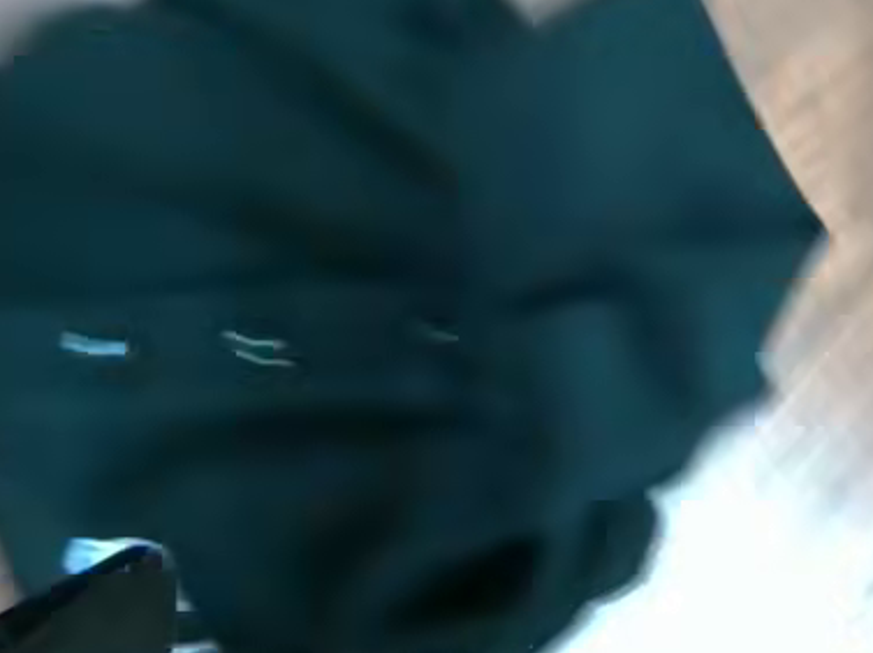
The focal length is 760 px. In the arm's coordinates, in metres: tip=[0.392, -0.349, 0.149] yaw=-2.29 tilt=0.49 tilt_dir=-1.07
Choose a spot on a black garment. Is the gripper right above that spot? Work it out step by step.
Black garment: pixel (339, 244)
Where the gripper would land: (446, 429)
Error right in the picture ≈ -0.034 m
Error up in the picture ≈ 0.059 m
Picture right, in the arm's axes = (cos(yaw), sin(yaw)) = (cos(-2.29), sin(-2.29)) = (-0.659, -0.752)
Picture up, in the arm's axes = (-sin(yaw), cos(yaw)) = (0.752, -0.659)
Move = error right × picture right + error up × picture up = -0.034 × (-0.659, -0.752) + 0.059 × (0.752, -0.659) = (0.067, -0.013) m
Target = tip + move = (0.392, -0.349) + (0.067, -0.013) = (0.459, -0.362) m
Length of the move = √(0.067² + (-0.013)²) = 0.068 m
Lined up (within 0.02 m)? 0.068 ≥ 0.02, so no
